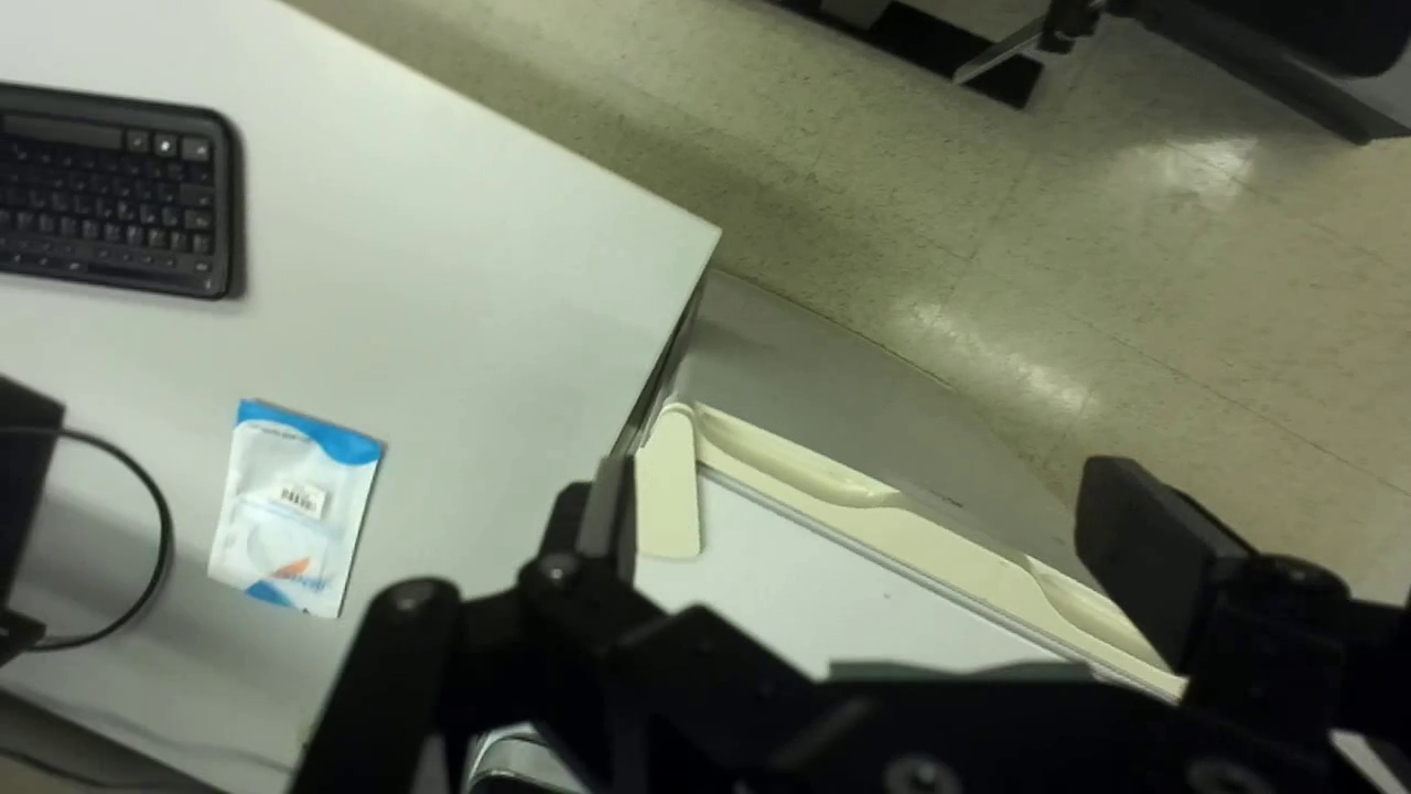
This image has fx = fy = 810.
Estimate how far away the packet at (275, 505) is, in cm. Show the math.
Physical size: about 14.5 cm
Edge pixels: (224, 492), (361, 528)
Apparent size = sqrt((361 - 224)^2 + (528 - 492)^2) = 142 px
Depth = focal length * physical size / apparent size = 810 * 14.5 / 142 = 82.7 cm
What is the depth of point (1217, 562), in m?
0.127
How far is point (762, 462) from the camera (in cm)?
62.5
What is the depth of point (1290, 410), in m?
1.527
